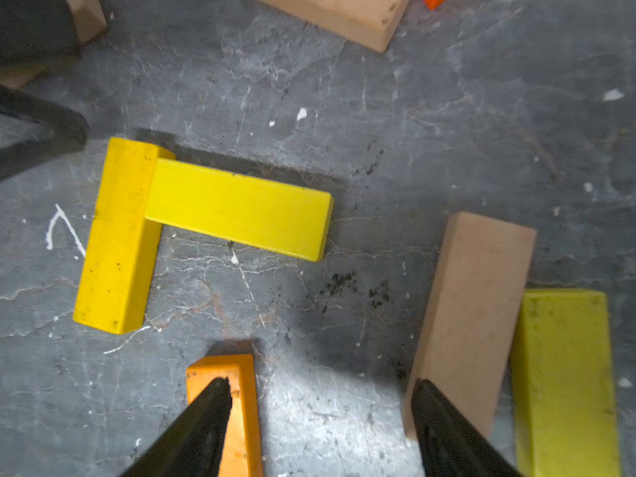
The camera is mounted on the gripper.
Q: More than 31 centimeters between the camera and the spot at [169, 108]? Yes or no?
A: no
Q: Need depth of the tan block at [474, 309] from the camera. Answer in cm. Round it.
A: 10 centimeters
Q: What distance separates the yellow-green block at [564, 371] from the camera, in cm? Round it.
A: 10 centimeters
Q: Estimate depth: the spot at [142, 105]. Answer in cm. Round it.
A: 15 centimeters
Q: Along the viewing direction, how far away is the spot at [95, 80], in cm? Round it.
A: 16 centimeters
